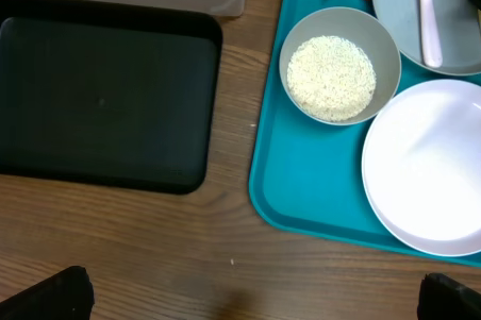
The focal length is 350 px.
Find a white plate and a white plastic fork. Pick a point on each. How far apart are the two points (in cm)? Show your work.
White plate: pixel (441, 205), depth ≈ 37.6 cm
White plastic fork: pixel (431, 46), depth ≈ 38.4 cm
Gap in the image plane ≈ 17.7 cm
Depth gap = 38.4 - 37.6 = 0.8 cm
Total distance = √(gap in the image plane² + depth gap²) = √(17.7² + 0.8²) = 17.7 cm
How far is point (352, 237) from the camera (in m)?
0.366
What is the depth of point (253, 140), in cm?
38.5
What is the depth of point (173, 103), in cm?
38.5
